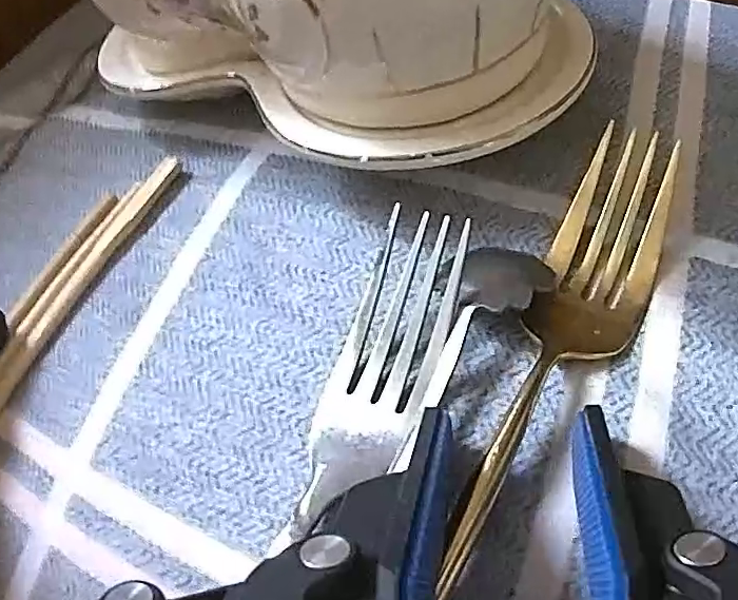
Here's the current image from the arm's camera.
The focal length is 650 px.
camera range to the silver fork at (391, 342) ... 6 in.
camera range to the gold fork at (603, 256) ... 6 in.
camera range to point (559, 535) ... 5 in.
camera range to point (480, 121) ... 6 in.
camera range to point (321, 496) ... 5 in.
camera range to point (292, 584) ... 3 in.
